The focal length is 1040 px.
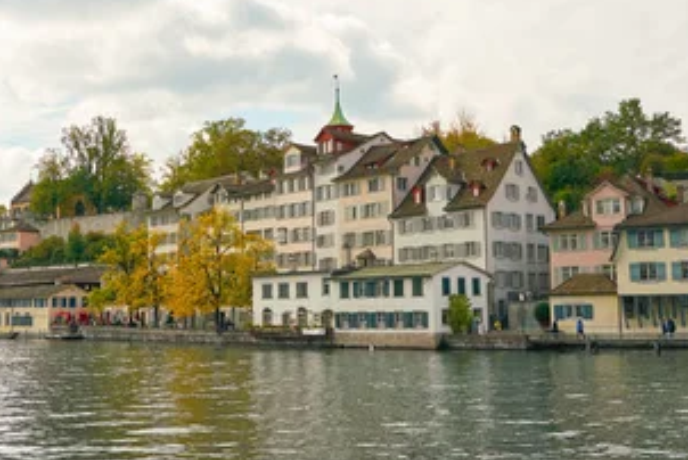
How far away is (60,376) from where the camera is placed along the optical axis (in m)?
51.5

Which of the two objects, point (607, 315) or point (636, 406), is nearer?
point (636, 406)

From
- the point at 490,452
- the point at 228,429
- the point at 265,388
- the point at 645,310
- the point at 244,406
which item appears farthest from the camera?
the point at 645,310

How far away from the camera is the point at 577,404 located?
33.6 metres

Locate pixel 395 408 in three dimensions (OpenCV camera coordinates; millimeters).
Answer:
(1586, 5598, 32774)

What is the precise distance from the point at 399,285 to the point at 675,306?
19.6 meters

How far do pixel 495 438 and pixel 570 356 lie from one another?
3917 cm

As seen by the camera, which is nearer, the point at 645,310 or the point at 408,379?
the point at 408,379

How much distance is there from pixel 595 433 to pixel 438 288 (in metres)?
50.3

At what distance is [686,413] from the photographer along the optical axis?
30.3 m

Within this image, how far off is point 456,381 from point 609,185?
37869 mm

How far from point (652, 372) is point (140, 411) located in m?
25.0

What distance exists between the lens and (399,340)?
77.1m

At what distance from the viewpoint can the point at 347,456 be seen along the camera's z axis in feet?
74.0

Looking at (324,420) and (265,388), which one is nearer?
(324,420)

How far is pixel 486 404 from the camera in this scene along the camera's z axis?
111 ft

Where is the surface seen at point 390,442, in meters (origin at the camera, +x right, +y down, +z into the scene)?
(1.09, 5.01, 24.66)

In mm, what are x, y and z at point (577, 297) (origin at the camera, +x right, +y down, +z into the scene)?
(16281, 4697, 73651)

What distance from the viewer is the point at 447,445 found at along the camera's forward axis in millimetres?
24220

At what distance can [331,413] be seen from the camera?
31.6 m

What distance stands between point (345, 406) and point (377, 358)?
105 ft

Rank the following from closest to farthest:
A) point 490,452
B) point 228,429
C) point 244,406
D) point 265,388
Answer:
point 490,452 → point 228,429 → point 244,406 → point 265,388

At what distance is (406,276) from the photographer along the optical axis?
77.7 meters
